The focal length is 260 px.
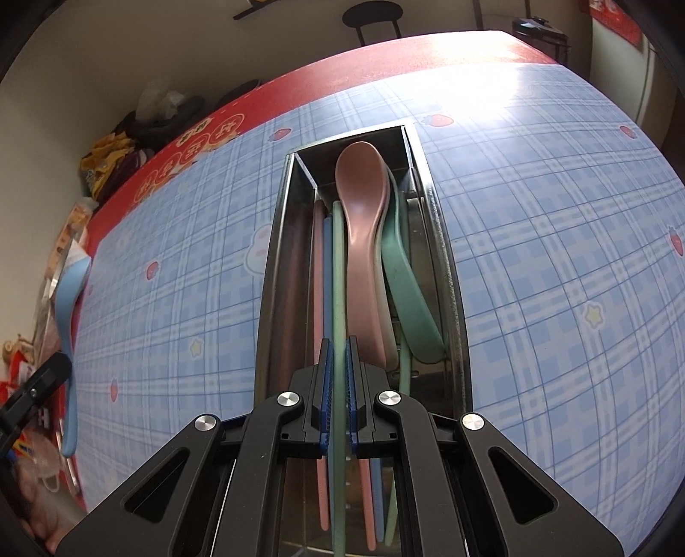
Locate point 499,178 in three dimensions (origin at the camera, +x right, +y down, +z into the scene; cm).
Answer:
(12.0, -7.9, 15.9)

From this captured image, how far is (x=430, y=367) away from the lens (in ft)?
0.420

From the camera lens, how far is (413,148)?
141 mm

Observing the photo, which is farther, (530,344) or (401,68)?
(401,68)

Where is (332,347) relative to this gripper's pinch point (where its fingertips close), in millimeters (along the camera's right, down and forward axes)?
(-4, -8, -10)

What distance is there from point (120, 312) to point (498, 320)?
400 millimetres

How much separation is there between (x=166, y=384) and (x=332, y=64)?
1.700ft

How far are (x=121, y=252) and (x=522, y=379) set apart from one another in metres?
0.517

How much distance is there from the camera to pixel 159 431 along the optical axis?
17.0 centimetres

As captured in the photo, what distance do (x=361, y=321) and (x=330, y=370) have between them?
0.034 metres

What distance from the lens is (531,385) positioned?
0.347 ft

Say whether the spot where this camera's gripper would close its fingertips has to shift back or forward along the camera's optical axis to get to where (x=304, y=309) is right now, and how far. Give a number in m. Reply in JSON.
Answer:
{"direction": "forward", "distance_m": 0.027}

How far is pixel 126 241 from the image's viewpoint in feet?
1.091

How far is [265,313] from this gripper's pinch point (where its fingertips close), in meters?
0.044

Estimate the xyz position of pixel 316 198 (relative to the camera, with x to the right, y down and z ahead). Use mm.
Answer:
(-17, -67, 197)

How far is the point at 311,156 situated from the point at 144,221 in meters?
0.320

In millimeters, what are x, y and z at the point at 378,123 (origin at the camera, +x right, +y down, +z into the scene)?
(40, -160, 225)

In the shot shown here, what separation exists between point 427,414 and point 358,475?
7.8cm

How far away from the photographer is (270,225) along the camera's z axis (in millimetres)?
213

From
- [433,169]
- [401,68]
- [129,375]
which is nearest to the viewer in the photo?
[433,169]

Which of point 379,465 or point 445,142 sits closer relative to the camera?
point 379,465

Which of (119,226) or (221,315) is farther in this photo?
(119,226)

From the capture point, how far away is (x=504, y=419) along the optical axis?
4.12 inches

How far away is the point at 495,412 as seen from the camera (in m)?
0.108

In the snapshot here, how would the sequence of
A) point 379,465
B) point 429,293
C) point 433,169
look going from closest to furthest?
point 379,465, point 429,293, point 433,169

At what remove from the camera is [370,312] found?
126 mm

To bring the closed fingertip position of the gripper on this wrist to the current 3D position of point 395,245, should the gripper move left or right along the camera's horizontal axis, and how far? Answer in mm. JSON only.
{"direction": "right", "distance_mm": 30}
